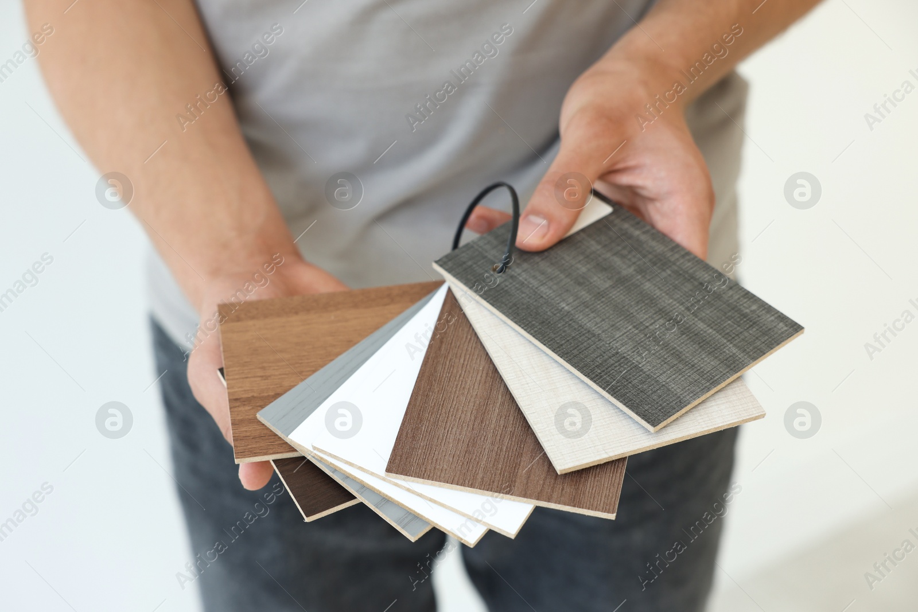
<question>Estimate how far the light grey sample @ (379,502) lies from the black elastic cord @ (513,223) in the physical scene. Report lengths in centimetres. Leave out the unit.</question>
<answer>13.9</answer>
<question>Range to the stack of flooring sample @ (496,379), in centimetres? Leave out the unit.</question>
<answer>39.1</answer>
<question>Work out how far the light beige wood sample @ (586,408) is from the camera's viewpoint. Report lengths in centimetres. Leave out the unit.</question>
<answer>37.4</answer>
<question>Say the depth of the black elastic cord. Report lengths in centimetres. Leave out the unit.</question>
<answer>41.6</answer>
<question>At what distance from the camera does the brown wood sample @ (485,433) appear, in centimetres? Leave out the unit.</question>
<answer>37.3</answer>
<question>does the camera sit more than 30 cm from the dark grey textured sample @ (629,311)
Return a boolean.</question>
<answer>true</answer>
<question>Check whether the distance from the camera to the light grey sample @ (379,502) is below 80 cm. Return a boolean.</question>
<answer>true</answer>
